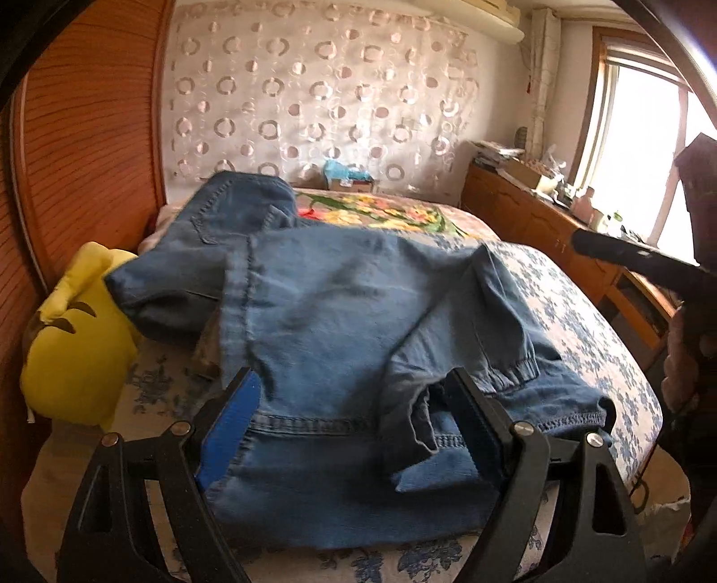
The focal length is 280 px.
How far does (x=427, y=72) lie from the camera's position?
1353 mm

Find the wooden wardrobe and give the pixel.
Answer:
(90, 135)

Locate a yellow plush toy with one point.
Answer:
(76,332)

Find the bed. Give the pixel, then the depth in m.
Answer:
(583,323), 0.319 m

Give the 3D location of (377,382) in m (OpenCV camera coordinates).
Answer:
(0.016, 0.047, 0.156)

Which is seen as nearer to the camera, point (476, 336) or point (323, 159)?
point (476, 336)

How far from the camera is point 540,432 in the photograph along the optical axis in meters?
0.062

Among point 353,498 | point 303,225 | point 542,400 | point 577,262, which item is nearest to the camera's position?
point 353,498

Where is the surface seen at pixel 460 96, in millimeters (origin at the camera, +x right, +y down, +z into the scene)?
(792, -1478, 1478)

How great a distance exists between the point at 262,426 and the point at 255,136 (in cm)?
189.0

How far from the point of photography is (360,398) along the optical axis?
0.489 ft

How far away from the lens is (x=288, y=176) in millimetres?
1737

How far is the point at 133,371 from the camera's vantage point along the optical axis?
170 millimetres

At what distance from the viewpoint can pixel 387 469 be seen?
0.125 m

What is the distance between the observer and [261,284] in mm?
163

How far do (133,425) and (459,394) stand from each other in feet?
0.680

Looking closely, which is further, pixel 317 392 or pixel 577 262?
pixel 577 262

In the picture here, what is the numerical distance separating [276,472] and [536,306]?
0.376 m

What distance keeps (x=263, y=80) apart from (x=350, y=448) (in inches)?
76.26

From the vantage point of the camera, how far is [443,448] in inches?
5.34

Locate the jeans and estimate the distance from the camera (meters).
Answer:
(323, 314), 0.174 meters
